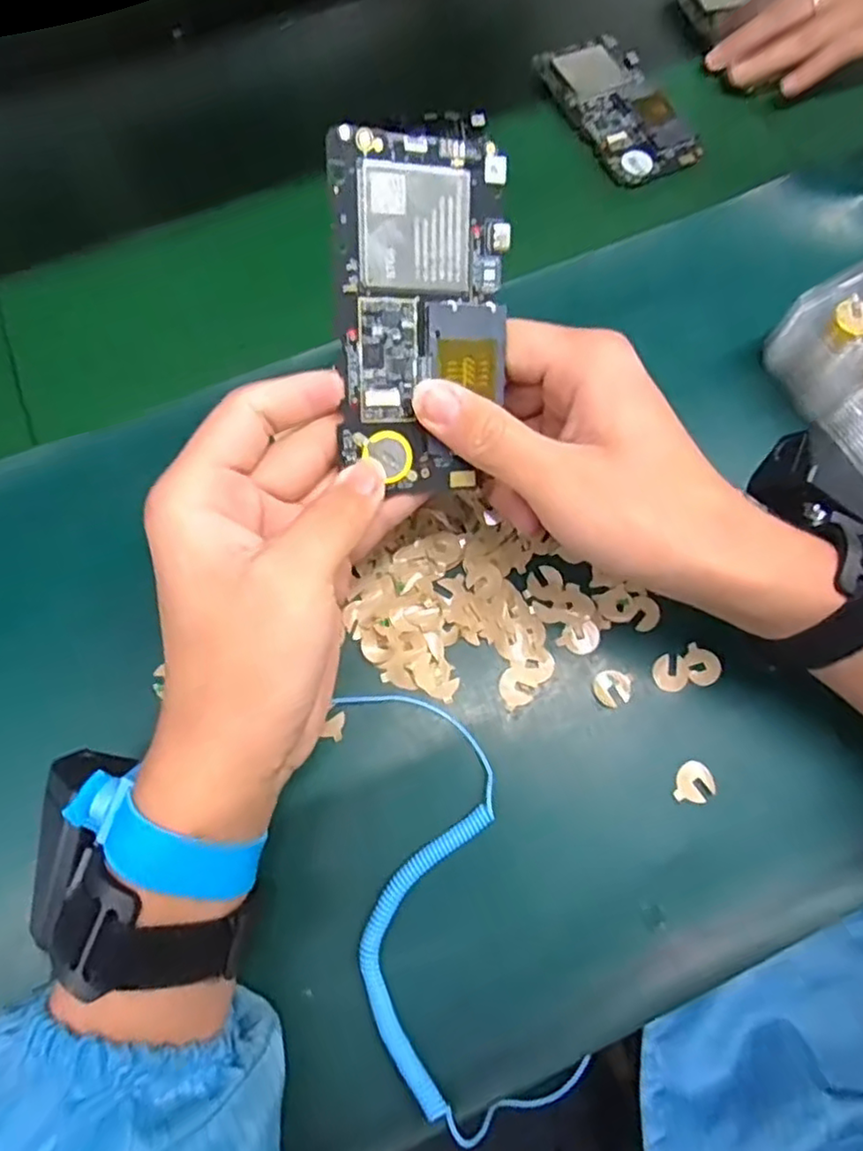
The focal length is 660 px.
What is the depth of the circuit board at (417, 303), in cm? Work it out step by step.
Edge pixels: (414, 123), (429, 494)
True span ≈ 14.0 cm
Apparent span = √((429 - 414)² + (494 - 123)²) = 371 px
Depth = focal length · true span / apparent span = 660 · 14.0 / 371 = 24.9 cm
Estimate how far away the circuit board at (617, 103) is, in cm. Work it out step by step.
Edge pixels: (570, 46), (665, 176)
True span ≈ 10.6 cm
Apparent span = √((665 - 570)² + (176 - 46)²) = 161 px
Depth = focal length · true span / apparent span = 660 · 10.6 / 161 = 43.5 cm
